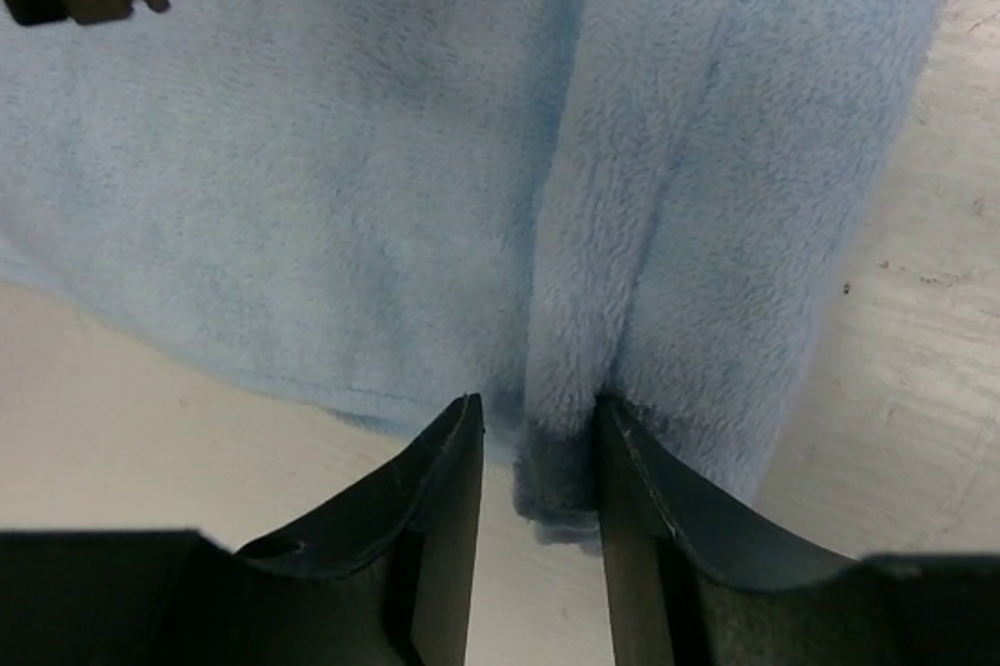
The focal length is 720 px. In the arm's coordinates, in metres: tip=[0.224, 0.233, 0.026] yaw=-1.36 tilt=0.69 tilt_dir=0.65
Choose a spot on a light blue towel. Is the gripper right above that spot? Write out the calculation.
Light blue towel: pixel (535, 145)
Where the gripper would land: (537, 415)
Offset right in the picture: about -0.001 m
Offset up in the picture: about 0.053 m
Picture right, in the arm's axes = (cos(yaw), sin(yaw)) = (cos(-1.36), sin(-1.36)) = (0.209, -0.978)
Picture up, in the arm's axes = (-sin(yaw), cos(yaw)) = (0.978, 0.209)
Move = offset right * picture right + offset up * picture up = -0.001 * (0.209, -0.978) + 0.053 * (0.978, 0.209) = (0.052, 0.012) m
Target = tip + move = (0.224, 0.233) + (0.052, 0.012) = (0.276, 0.245) m
Distance to move = sqrt(0.052^2 + 0.012^2) = 0.053 m
Lined up (within 0.02 m)? 0.053 >= 0.02, so no
